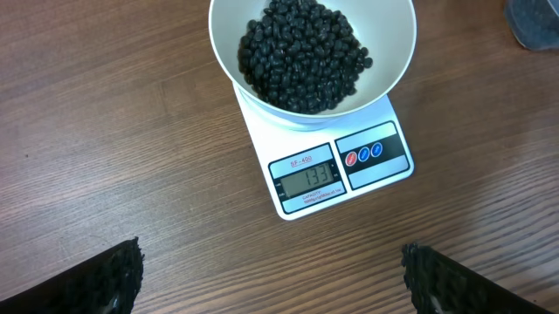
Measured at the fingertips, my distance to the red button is 8.4 in.
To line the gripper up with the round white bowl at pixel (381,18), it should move 3.7 in right and 2.9 in up.
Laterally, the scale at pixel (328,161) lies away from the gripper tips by 2.0 in right.
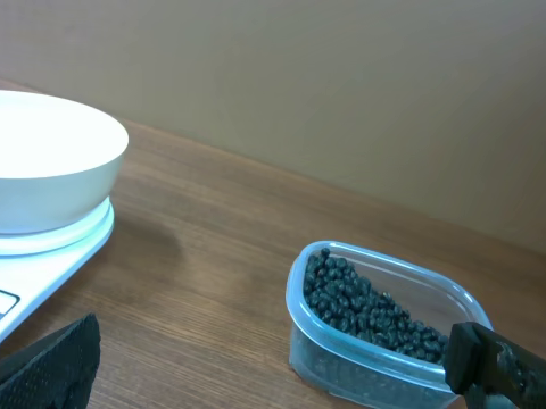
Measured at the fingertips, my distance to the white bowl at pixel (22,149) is 14.7 in.
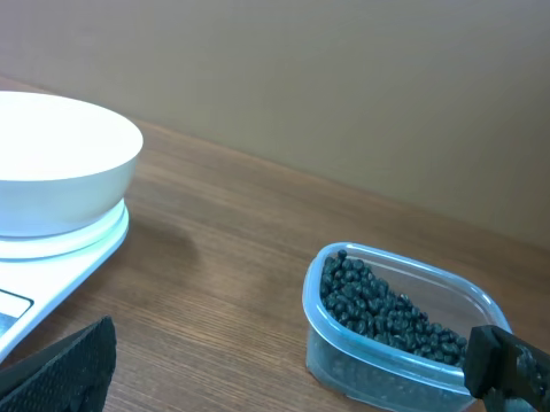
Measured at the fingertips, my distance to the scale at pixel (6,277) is 10.6 in.
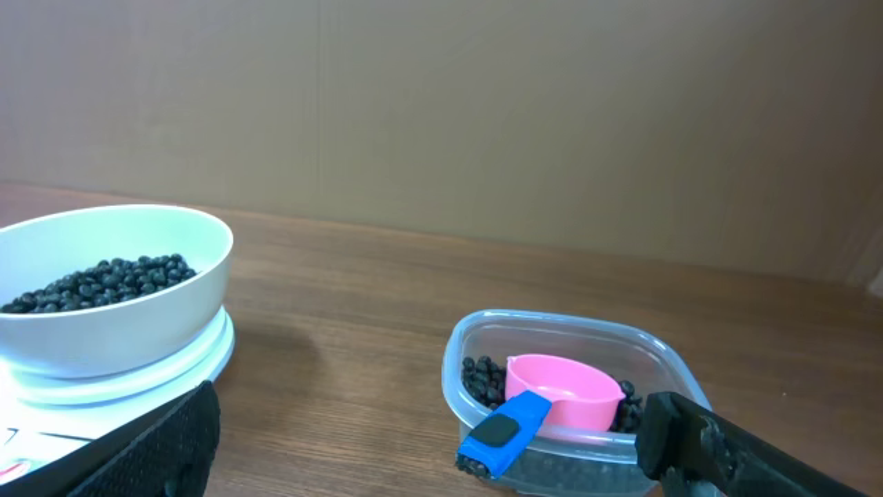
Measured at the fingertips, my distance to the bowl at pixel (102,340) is 10.1 in.
